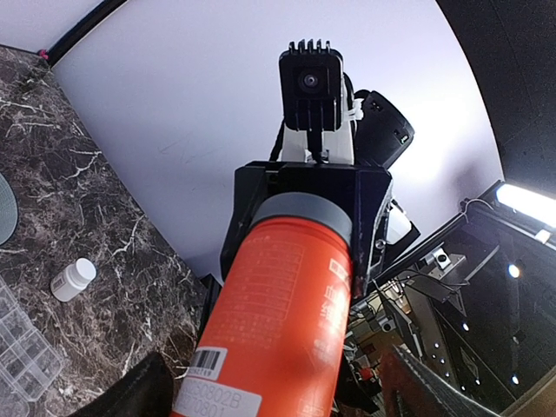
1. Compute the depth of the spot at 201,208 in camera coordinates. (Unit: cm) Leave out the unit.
72.3
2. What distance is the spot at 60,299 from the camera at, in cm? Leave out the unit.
28.4
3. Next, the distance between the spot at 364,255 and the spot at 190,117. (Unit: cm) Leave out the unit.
62.9
